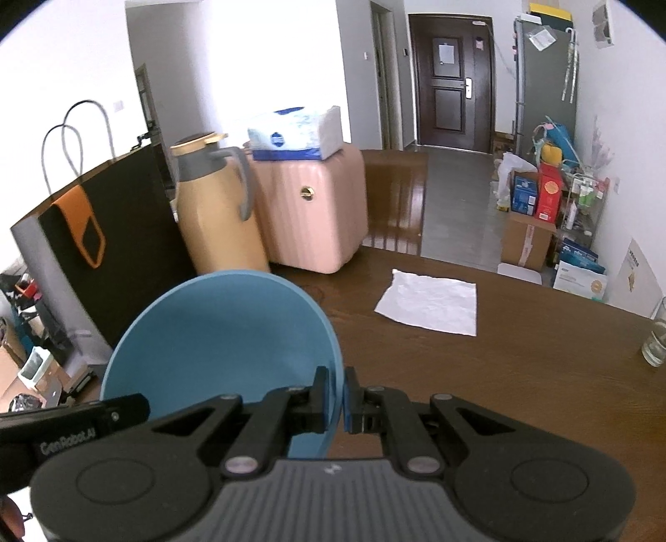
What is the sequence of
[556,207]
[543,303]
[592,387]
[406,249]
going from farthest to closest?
[556,207] > [406,249] > [543,303] > [592,387]

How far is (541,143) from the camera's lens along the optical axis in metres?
1.802

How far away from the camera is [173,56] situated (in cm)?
247.9

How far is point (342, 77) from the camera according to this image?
2.114 metres

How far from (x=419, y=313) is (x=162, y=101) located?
4362 millimetres

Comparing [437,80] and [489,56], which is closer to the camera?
[489,56]

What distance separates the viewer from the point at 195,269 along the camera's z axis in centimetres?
55.5

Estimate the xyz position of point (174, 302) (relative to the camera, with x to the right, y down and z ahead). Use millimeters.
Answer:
(-99, 1, 174)

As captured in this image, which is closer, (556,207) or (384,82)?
(556,207)

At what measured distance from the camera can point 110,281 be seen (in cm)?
34.0

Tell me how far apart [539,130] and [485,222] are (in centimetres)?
99.3

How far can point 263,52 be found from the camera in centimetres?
217.2

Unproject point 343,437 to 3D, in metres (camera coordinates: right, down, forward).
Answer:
(0.012, 0.170, 0.361)

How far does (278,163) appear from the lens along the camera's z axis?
0.479 meters

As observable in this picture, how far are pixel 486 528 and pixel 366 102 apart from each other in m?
3.260

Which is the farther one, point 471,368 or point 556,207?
point 556,207

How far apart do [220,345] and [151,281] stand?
32.5 centimetres

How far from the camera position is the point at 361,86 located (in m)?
2.433

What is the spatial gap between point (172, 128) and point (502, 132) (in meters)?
4.562

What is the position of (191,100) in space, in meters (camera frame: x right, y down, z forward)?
(-1.707, -2.395, 2.849)

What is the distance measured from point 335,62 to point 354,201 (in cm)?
234.4

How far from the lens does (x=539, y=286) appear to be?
521 mm

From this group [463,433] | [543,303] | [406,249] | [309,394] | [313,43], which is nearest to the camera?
[463,433]
